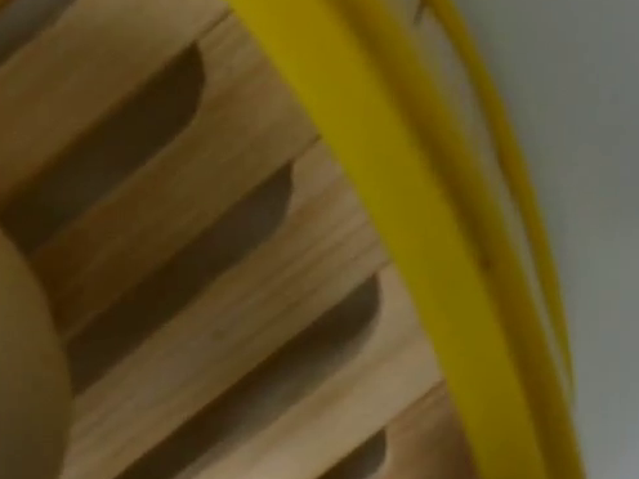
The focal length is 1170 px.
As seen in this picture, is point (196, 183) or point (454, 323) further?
point (196, 183)

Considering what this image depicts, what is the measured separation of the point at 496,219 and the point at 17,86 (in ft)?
0.184

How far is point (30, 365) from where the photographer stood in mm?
105

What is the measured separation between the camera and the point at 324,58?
7.8cm

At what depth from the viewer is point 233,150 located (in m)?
0.121

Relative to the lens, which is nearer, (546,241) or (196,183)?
(196,183)

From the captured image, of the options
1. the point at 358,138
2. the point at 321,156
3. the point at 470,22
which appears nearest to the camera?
the point at 358,138

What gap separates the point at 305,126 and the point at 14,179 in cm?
2.9

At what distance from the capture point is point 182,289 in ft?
0.419

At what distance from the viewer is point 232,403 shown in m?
0.132

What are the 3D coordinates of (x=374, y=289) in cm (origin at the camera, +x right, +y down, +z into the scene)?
(0.6, 0.5, 12.6)

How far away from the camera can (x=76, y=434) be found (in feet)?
0.430

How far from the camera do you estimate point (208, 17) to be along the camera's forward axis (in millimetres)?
117

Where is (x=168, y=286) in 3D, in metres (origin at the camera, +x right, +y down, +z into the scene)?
(-0.016, 0.005, 0.128)

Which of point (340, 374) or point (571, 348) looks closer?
point (340, 374)

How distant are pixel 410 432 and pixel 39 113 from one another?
0.050m

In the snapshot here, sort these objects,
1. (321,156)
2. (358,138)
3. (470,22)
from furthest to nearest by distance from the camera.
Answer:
(470,22) > (321,156) > (358,138)

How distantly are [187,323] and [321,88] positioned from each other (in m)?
0.054

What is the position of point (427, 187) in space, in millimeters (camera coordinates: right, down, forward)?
(7, -4, 79)

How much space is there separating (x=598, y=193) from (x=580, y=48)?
0.061 feet

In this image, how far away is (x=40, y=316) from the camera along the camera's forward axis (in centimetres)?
10.8

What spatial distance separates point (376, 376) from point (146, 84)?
0.038 metres

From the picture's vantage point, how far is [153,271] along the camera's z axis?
127mm
